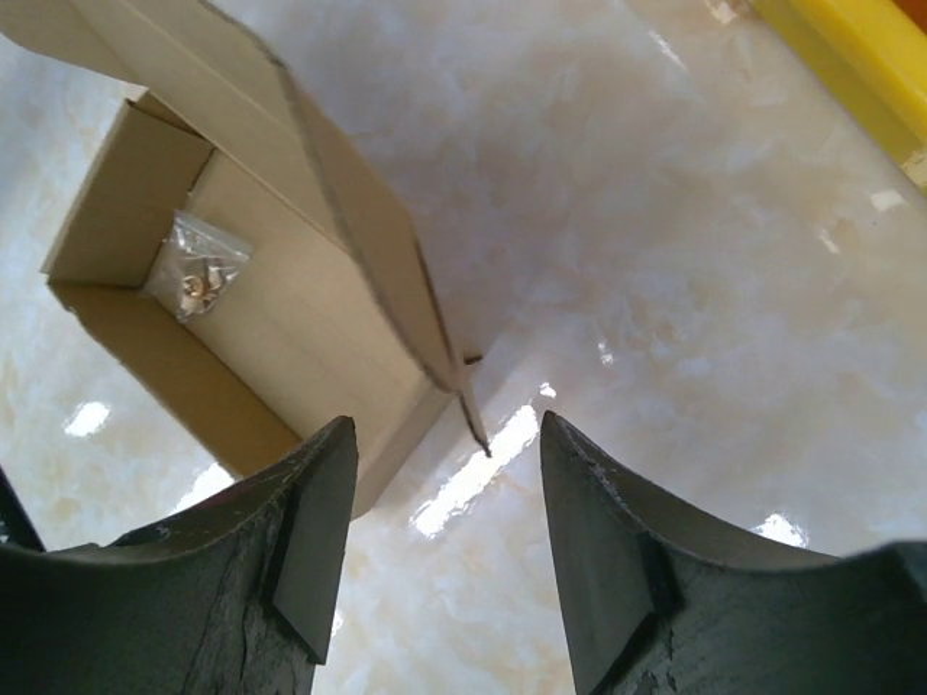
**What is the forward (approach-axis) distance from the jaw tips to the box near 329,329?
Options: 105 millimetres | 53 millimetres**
105 millimetres

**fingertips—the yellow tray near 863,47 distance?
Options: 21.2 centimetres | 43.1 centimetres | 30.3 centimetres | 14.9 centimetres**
14.9 centimetres

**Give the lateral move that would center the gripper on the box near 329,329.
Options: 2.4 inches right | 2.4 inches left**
2.4 inches left

